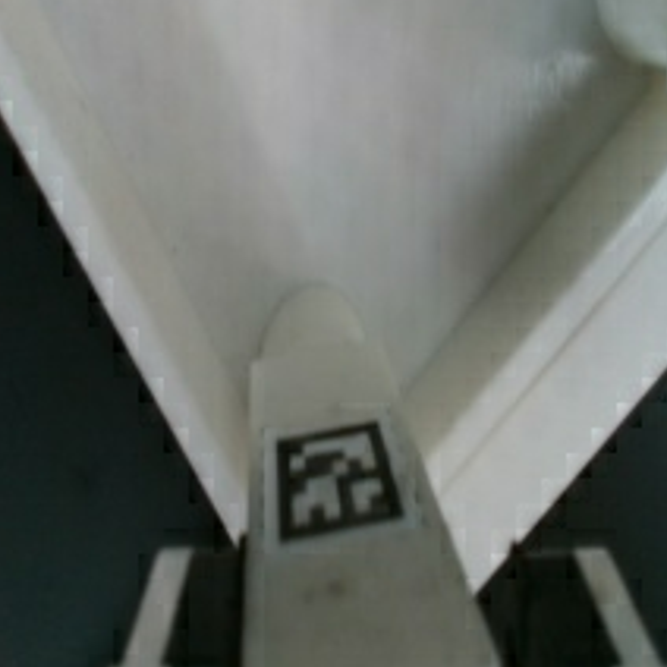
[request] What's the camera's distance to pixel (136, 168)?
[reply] The distance from the camera to pixel (136, 168) comes out to 134 mm.
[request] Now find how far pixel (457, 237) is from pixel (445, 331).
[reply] The distance of pixel (445, 331) from pixel (457, 237) is about 17 mm.
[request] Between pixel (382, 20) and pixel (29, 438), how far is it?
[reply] The actual distance between pixel (29, 438) and pixel (382, 20) is close to 120 mm.
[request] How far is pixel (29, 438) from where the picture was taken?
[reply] The z-distance from the camera to pixel (29, 438) is 146 mm.
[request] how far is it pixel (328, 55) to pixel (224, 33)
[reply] As the crow flies, pixel (328, 55) to pixel (224, 33) is 27 mm.
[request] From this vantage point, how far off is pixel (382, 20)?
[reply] The depth at pixel (382, 20) is 133 mm.
